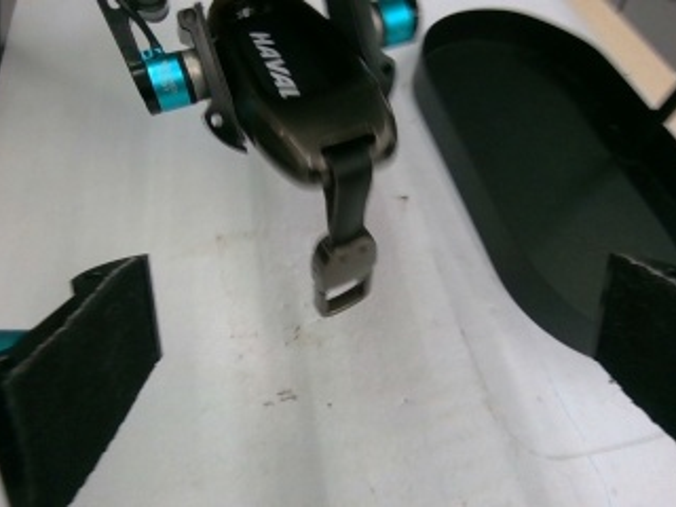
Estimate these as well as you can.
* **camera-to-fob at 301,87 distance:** 5.1 inches.
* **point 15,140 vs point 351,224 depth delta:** 6.2 inches.
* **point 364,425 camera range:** 8.6 inches.
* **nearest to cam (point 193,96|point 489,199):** Point 193,96.
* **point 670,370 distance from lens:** 3.1 inches.
